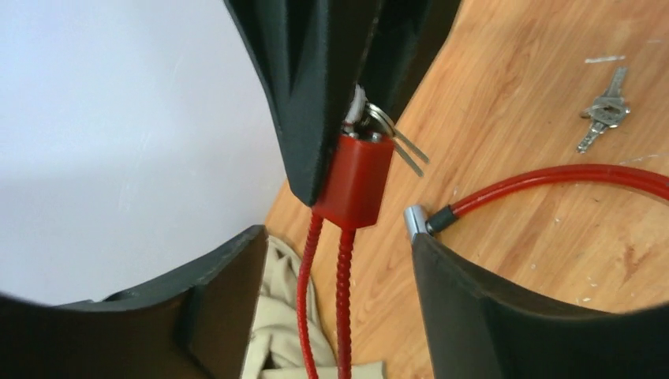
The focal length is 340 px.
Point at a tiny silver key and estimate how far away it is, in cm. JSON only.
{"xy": [607, 112], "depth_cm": 24.8}
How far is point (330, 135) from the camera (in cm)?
10.4
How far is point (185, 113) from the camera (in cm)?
52.3
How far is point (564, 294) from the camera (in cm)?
23.9
